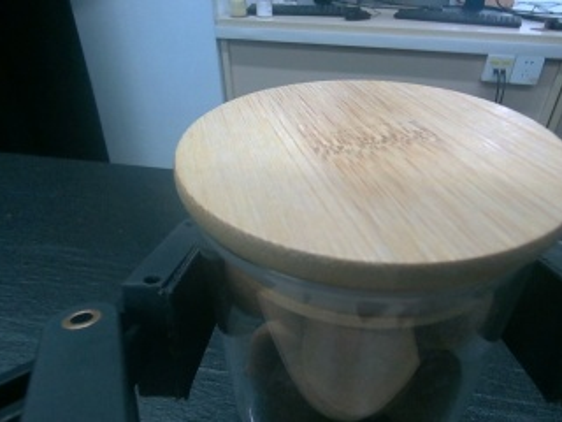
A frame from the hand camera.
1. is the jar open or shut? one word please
shut
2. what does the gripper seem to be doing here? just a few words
gripping a lidded glass jar
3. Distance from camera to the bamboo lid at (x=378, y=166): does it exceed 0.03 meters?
Yes
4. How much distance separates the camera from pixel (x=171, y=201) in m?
0.280
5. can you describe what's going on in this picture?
a clear jar with a round, light wooden lid sits between the black fingers of a gripper, over a dark surface. behind it there's a pale wall and a light-coloured desk with some dark items on top, plus a white power outlet with something plugged in.
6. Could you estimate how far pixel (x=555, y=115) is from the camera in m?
1.247
